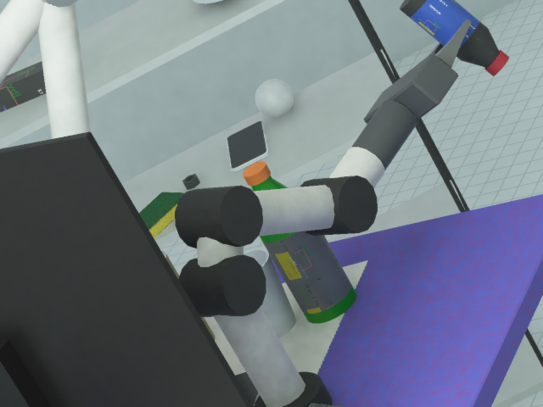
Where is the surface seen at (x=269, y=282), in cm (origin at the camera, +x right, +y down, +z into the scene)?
(-0.2, 9.2, 295.1)

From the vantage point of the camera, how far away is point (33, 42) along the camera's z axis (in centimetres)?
579.8

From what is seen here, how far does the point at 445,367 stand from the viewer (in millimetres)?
2739

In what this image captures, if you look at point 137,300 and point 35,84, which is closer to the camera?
point 137,300

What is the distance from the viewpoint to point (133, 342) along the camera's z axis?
2538mm

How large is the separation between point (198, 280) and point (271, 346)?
0.365ft

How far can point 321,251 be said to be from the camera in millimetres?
2929

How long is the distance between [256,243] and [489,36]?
8.094ft

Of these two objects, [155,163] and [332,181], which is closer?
[332,181]

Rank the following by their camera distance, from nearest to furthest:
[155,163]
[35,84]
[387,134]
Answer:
[387,134], [35,84], [155,163]

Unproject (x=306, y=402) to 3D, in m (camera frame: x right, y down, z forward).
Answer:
(0.038, 0.216, 2.748)

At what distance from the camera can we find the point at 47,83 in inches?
121.16

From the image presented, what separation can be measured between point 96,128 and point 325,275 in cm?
301.1

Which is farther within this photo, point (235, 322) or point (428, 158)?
point (428, 158)

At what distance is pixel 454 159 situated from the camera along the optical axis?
5325 millimetres

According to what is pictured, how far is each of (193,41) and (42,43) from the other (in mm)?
1017

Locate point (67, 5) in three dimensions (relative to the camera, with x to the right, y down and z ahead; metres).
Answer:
(-0.245, -0.238, 3.038)

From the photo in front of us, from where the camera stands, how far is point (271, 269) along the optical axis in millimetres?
2954

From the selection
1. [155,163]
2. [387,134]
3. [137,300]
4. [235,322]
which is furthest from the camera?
[155,163]

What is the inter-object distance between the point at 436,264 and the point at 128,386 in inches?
20.09

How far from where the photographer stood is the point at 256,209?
2.71m

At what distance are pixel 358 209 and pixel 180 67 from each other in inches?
119.61

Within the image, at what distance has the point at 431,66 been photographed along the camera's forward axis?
9.530 feet
